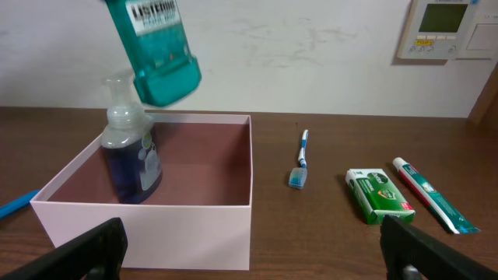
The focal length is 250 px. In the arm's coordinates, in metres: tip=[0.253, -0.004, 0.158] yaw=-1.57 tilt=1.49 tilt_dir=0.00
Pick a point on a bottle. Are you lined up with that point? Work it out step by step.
Bottle: at (128, 143)
Going straight down, the gripper lands: below the picture
Offset right in the picture ≈ -0.139 m
Offset up in the picture ≈ 0.190 m
Picture right, in the arm's axes = (cos(yaw), sin(yaw)) = (cos(-1.57), sin(-1.57)) = (0.001, -1.000)
Picture up, in the arm's axes = (-sin(yaw), cos(yaw)) = (1.000, 0.001)
Move = offset right * picture right + offset up * picture up = -0.139 * (0.001, -1.000) + 0.190 * (1.000, 0.001) = (0.190, 0.139) m
Goal = tip + move = (0.253, -0.004) + (0.190, 0.139) = (0.443, 0.135) m
Distance to move = sqrt(0.190^2 + 0.139^2) = 0.235 m
Lined up (within 0.02 m)? 0.235 >= 0.02, so no
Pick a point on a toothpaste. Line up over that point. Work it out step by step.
Toothpaste: at (457, 224)
Going straight down, the gripper lands: below the picture
Offset right in the picture ≈ 0.263 m
Offset up in the picture ≈ 0.156 m
Picture right, in the arm's axes = (cos(yaw), sin(yaw)) = (cos(-1.57), sin(-1.57)) = (0.001, -1.000)
Picture up, in the arm's axes = (-sin(yaw), cos(yaw)) = (1.000, 0.001)
Move = offset right * picture right + offset up * picture up = 0.263 * (0.001, -1.000) + 0.156 * (1.000, 0.001) = (0.156, -0.263) m
Goal = tip + move = (0.253, -0.004) + (0.156, -0.263) = (0.409, -0.267) m
Distance to move = sqrt(0.156^2 + (-0.263)^2) = 0.306 m
Lined up already (within 0.02 m)? 0.306 >= 0.02, so no
